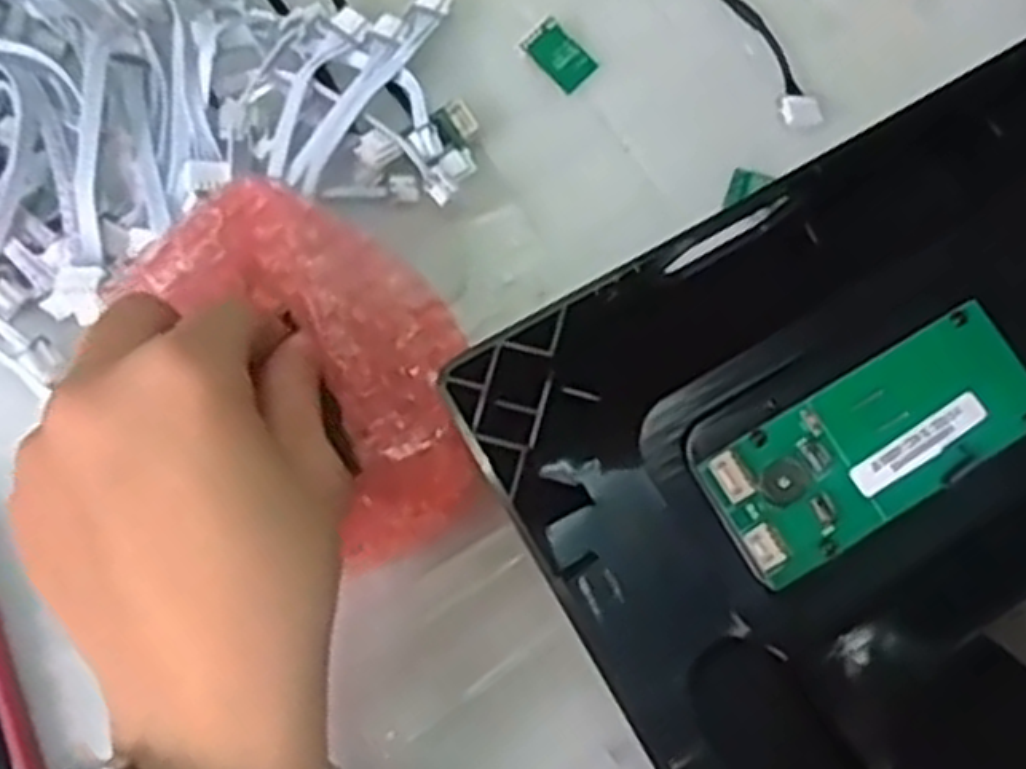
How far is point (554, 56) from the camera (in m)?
0.404
